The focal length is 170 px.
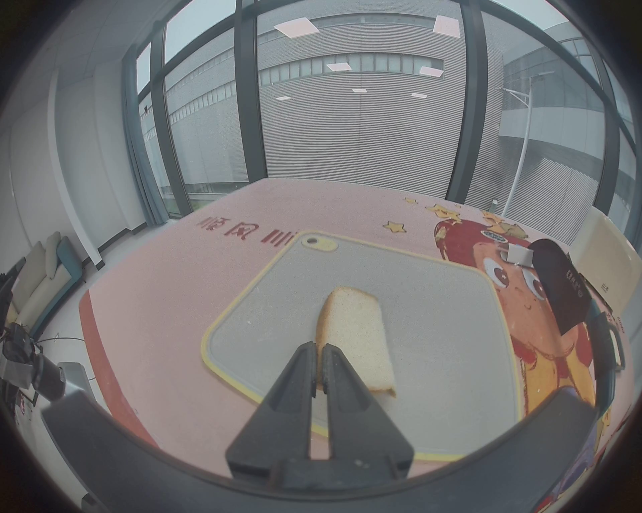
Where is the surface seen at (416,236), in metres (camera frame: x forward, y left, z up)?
(0.246, -0.146, 0.031)

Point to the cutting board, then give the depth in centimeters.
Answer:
(442, 320), 13.0 centimeters

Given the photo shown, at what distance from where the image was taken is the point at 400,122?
2.797 ft

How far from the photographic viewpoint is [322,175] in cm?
125.5

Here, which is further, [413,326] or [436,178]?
[436,178]

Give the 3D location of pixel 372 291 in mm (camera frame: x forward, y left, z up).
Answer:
(162, -50, -32)

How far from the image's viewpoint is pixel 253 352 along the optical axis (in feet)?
0.38

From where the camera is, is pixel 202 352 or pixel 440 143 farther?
pixel 440 143

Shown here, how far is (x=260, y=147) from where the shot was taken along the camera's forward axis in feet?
3.98

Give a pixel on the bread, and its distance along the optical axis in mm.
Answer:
[355,334], 111 mm

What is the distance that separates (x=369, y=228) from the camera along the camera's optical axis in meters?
0.26

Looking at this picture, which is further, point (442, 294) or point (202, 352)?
point (442, 294)

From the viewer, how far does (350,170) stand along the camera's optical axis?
1158 mm

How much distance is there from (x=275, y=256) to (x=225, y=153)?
1.76 m

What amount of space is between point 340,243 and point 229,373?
0.18 metres

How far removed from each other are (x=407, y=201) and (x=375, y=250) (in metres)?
0.24

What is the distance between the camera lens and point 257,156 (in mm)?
1242

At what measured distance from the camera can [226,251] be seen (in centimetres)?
22.1

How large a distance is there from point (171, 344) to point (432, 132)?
4.461ft
